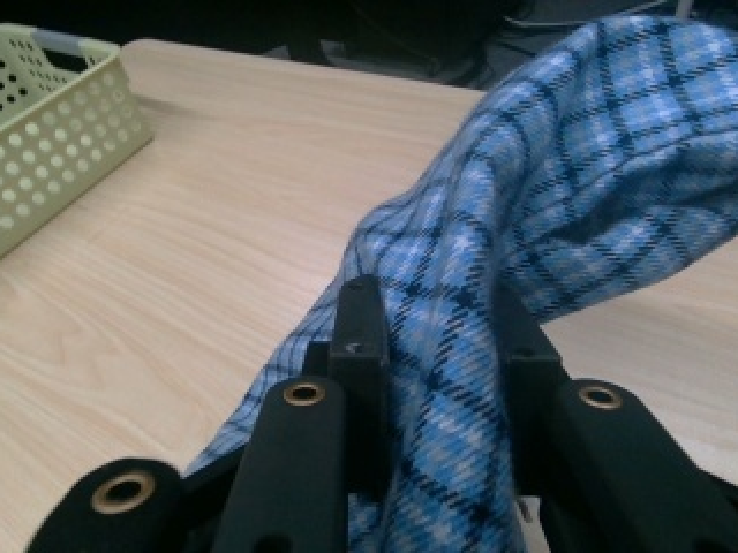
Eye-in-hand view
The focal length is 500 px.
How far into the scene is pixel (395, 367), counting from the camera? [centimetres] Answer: 8.5 cm.
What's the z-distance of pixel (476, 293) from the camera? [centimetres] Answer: 7.9 cm.
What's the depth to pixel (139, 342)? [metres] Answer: 0.325 m.
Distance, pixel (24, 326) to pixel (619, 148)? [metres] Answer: 0.392 m.
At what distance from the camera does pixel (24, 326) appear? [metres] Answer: 0.352 m.
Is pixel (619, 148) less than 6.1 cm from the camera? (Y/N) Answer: N.
